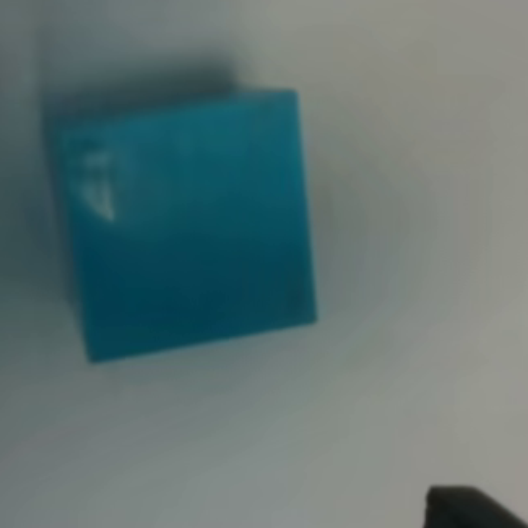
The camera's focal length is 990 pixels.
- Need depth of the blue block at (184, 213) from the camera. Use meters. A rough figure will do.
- 0.18m, roughly.
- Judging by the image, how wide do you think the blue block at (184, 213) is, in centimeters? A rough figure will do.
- Best guess: 4cm.
